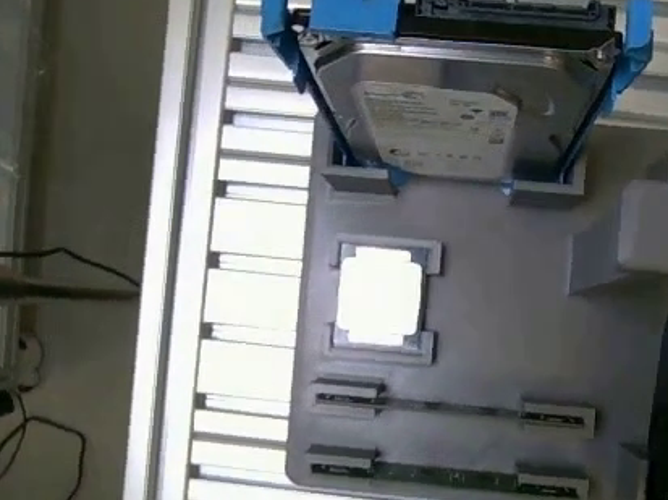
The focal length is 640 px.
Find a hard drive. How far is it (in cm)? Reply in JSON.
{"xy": [460, 110], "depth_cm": 23.9}
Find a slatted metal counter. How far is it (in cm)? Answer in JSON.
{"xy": [235, 369], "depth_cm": 35.5}
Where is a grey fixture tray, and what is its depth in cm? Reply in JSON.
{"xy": [524, 334], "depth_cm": 34.0}
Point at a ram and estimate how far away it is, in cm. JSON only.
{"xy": [443, 474], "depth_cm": 34.1}
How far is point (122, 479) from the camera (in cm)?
123.8
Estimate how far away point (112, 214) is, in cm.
119.5
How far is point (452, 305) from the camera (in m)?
0.341
